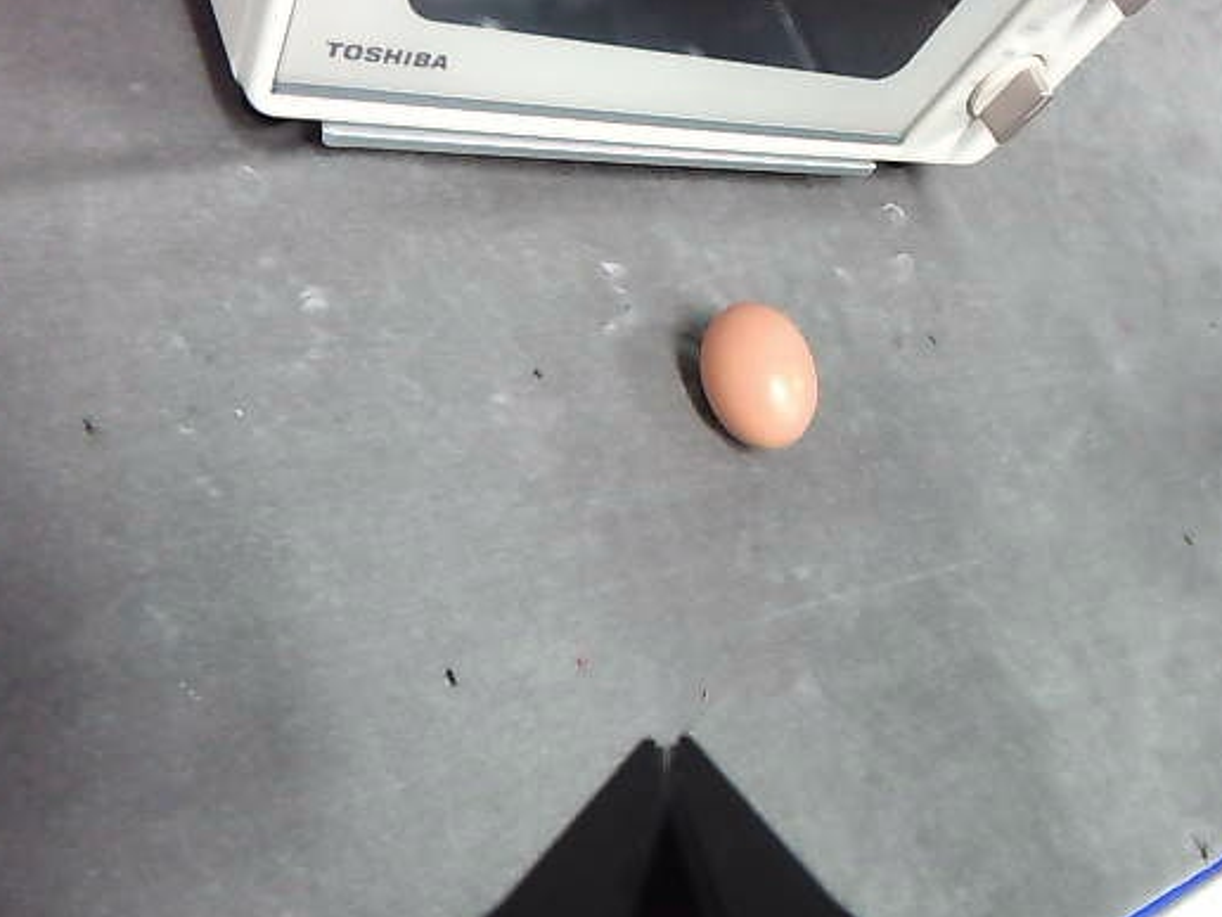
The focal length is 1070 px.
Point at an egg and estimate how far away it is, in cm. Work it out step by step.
Location: (761, 377)
Edges: (735, 303), (783, 447)
Span in pixels = √((783 - 735)² + (447 - 303)²) = 152 px
Physical span ≈ 5.9 cm
Depth = focal length · physical span / span in pixels = 1070 · 5.9 / 152 = 41.5 cm
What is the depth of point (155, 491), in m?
0.307
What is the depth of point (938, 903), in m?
0.371
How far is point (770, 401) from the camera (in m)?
0.402
